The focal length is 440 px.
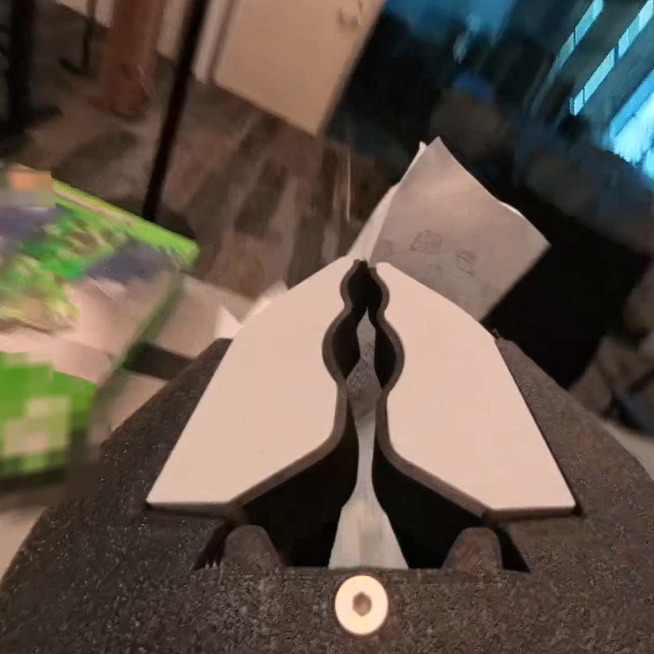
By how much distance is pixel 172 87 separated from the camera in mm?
1427

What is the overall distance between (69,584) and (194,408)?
0.03m

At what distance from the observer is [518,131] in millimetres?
3234

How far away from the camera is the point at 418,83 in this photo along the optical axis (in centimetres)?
343.4

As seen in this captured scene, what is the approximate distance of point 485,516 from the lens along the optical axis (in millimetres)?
62

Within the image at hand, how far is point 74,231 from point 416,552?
485mm

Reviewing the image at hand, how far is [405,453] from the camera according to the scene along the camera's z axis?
7.1cm

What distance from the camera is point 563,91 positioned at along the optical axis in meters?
4.53

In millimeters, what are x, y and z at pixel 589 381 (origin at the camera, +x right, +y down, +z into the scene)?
(1716, 350, 2750)

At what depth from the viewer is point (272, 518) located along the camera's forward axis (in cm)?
6.8

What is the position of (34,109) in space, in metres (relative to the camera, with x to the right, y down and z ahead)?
(-1.351, -1.025, 2.139)

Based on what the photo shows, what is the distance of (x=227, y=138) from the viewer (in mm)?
2885

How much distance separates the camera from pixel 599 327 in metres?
1.15

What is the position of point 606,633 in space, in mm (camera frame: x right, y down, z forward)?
(30, 33, 47)
